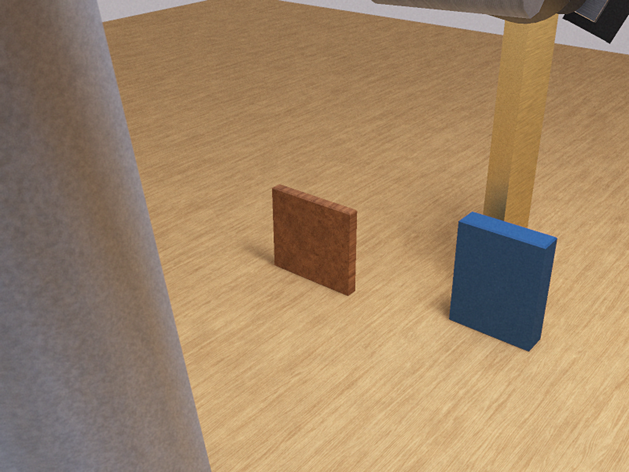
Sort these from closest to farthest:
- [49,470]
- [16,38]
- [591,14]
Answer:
1. [16,38]
2. [49,470]
3. [591,14]

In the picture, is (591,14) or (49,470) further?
(591,14)

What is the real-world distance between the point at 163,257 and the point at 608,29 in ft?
6.07

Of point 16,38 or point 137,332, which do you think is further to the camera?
point 137,332

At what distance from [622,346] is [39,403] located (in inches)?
74.11

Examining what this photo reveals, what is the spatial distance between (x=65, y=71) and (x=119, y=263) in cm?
3.5

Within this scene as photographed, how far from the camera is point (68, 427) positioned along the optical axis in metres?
0.13

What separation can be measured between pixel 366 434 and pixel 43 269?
1.50 m

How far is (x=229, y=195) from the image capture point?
102.15 inches

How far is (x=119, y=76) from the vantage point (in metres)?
3.90

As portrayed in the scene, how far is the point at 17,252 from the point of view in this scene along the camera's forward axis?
112mm

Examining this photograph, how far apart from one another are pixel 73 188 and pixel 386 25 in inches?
198.08

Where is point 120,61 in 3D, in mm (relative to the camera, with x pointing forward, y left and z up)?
(4157, 1078, 969)

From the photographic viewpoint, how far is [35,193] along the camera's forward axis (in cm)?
10.9

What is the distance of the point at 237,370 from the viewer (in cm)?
174.0

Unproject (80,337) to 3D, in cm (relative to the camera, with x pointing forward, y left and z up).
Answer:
(12.6, 3.9, -1.7)

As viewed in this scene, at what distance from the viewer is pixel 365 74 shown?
12.842 feet

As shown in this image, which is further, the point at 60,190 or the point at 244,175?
the point at 244,175

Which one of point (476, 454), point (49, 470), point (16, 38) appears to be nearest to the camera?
point (16, 38)

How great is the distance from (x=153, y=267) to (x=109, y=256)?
0.02 metres

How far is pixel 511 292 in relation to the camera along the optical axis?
69.38 inches

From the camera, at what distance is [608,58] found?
416.9 centimetres

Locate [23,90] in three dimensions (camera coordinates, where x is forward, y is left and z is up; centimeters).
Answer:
(10.3, 4.0, 2.0)
